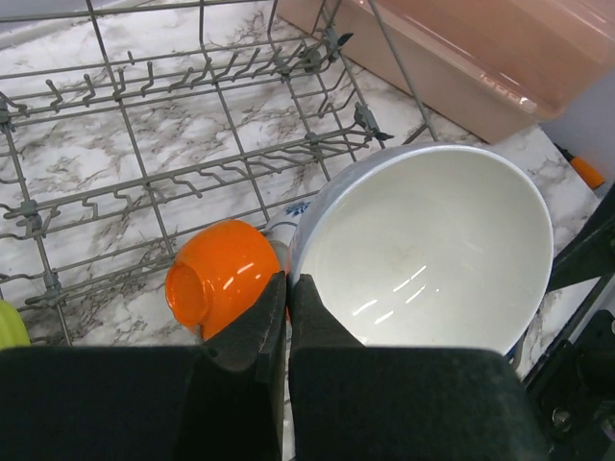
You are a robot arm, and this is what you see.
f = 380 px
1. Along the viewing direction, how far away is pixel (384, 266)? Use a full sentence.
Pixel (384, 266) lies at roughly 195 mm from the camera.
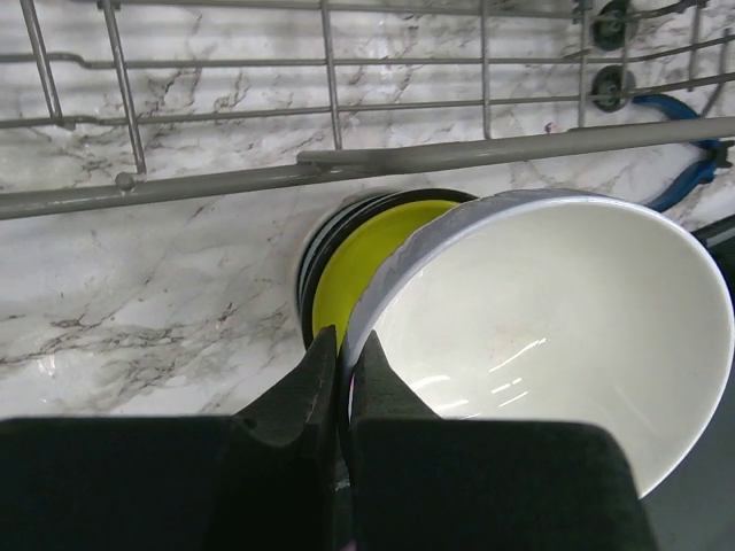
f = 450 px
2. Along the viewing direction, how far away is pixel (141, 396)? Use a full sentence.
Pixel (141, 396) lies at roughly 284 mm from the camera.
